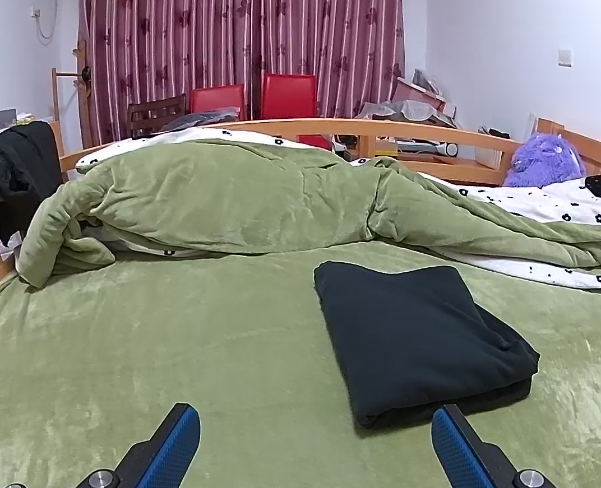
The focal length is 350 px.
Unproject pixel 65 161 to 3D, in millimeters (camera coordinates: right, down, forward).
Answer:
(-811, -336, 984)

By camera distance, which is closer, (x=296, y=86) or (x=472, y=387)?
(x=472, y=387)

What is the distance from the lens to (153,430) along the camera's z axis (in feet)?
1.16

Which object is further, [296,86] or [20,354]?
[296,86]

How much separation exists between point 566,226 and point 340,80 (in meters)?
2.04

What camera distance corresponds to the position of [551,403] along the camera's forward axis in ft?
1.18

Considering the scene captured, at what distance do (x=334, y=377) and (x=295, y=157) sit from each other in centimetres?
69.5

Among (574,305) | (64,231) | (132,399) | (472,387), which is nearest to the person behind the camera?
(472,387)

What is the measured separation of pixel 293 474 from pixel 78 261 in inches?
28.91

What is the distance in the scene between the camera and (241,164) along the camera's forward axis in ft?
2.88

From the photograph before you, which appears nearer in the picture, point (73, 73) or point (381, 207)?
point (381, 207)

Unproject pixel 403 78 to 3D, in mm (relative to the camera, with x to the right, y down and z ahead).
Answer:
(760, -1317, 2377)

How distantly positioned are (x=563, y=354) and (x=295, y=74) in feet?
7.55

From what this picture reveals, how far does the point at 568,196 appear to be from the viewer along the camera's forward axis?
2.614 feet

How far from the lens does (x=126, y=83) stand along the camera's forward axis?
2.06 m

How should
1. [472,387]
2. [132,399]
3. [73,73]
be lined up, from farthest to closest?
[73,73] → [132,399] → [472,387]

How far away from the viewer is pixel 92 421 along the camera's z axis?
0.36m

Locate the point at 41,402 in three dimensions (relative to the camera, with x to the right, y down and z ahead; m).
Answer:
(-0.405, 0.213, 0.376)

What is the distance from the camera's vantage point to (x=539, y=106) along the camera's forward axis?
1296 mm

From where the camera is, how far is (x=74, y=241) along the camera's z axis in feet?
2.32

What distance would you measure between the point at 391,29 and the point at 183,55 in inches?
58.88

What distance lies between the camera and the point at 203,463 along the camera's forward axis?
1.037ft

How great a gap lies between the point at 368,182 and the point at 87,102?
92.55 inches
